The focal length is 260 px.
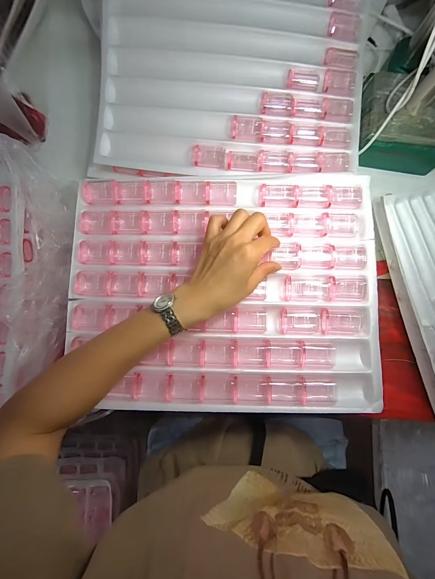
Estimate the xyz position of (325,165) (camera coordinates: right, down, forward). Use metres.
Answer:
(0.159, -0.183, 0.380)

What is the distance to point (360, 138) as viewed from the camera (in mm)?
385

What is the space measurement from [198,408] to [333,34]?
0.585 meters

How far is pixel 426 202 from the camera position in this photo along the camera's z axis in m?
0.374

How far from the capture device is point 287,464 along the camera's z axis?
0.341m

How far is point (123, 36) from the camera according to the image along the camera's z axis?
39.6 cm

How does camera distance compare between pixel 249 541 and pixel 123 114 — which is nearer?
pixel 249 541

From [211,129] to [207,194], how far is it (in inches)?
8.52

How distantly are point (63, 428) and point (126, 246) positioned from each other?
0.208 m

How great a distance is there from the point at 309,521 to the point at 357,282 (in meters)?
0.252

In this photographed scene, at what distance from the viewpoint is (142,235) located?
0.344 meters

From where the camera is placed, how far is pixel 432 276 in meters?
0.356

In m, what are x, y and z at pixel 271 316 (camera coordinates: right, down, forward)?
(0.070, 0.035, 0.333)

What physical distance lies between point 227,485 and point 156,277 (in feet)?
0.830

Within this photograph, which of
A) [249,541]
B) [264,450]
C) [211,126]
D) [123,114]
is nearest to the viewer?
[249,541]

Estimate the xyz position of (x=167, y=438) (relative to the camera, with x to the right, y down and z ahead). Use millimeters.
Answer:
(-85, 253, 438)

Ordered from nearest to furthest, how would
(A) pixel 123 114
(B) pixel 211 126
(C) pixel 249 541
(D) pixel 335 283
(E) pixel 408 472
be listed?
(C) pixel 249 541 < (D) pixel 335 283 < (A) pixel 123 114 < (B) pixel 211 126 < (E) pixel 408 472

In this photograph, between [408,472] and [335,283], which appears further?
[408,472]

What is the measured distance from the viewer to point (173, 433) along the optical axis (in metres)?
0.439

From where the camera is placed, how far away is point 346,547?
214 mm

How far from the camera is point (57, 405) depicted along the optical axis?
0.241m

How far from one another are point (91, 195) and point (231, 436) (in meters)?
0.393

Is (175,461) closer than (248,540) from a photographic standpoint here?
No
